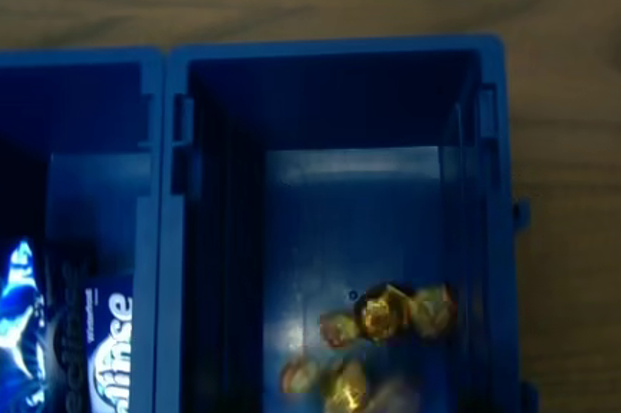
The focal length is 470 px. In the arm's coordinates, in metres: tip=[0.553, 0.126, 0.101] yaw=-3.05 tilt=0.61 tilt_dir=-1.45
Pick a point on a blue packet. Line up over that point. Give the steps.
Blue packet: pixel (58, 354)
Where the gripper would land: (371, 343)
Error right in the picture ≈ -0.117 m
Error up in the picture ≈ -0.005 m
Picture right, in the arm's axes = (cos(yaw), sin(yaw)) = (cos(-3.05), sin(-3.05)) = (-0.996, -0.091)
Picture up, in the arm's axes = (-sin(yaw), cos(yaw)) = (0.091, -0.996)
Move = error right × picture right + error up × picture up = -0.117 × (-0.996, -0.091) + (-0.005) × (0.091, -0.996) = (0.116, 0.016) m
Target = tip + move = (0.553, 0.126) + (0.116, 0.016) = (0.669, 0.142) m
Distance to move = √(0.116² + 0.016²) = 0.117 m
Lined up to begin with (within 0.02 m)? 0.117 ≥ 0.02, so no
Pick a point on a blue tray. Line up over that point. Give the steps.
Blue tray: pixel (336, 50)
Where the gripper would land: (371, 343)
Error right in the picture ≈ -0.010 m
Error up in the picture ≈ 0.090 m
Picture right, in the arm's axes = (cos(yaw), sin(yaw)) = (cos(-3.05), sin(-3.05)) = (-0.996, -0.091)
Picture up, in the arm's axes = (-sin(yaw), cos(yaw)) = (0.091, -0.996)
Move = error right × picture right + error up × picture up = -0.010 × (-0.996, -0.091) + 0.090 × (0.091, -0.996) = (0.018, -0.089) m
Target = tip + move = (0.553, 0.126) + (0.018, -0.089) = (0.571, 0.037) m
Distance to move = √(0.018² + (-0.089)²) = 0.091 m
Lined up to begin with (within 0.02 m)? 0.091 ≥ 0.02, so no
